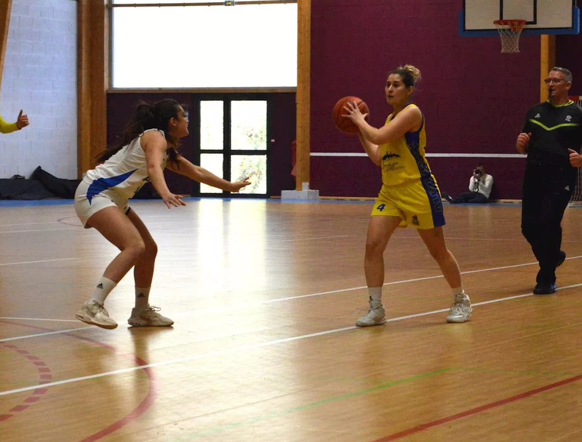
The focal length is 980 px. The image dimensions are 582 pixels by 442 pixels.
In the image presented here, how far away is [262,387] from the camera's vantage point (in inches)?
178

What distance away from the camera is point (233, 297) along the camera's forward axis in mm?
7582

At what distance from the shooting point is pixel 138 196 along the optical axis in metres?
26.4

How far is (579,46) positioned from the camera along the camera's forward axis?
23697mm

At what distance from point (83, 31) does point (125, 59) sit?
4.46 feet

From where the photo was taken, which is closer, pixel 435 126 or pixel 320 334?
pixel 320 334

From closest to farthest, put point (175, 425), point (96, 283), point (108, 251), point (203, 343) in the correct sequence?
point (175, 425), point (203, 343), point (96, 283), point (108, 251)

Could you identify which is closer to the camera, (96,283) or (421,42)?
(96,283)

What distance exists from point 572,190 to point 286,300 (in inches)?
104

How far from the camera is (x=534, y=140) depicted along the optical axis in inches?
320

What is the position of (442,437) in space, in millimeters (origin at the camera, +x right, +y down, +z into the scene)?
(562, 803, 3630)

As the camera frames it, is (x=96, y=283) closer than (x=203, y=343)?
No

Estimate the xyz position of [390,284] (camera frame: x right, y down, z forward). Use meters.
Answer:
(0.85, 0.55, 8.36)

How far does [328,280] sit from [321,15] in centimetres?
1802

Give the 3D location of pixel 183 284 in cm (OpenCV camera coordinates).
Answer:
(-93, 54, 843)

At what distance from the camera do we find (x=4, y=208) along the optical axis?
21006 mm

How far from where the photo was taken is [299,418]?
3.95 m

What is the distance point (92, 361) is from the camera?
515 centimetres

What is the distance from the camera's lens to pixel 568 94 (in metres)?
25.5

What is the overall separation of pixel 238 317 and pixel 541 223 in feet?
9.40

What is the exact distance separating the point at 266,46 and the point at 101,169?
20604 millimetres

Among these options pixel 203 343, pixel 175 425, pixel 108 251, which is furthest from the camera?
pixel 108 251

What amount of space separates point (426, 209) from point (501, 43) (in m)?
17.5
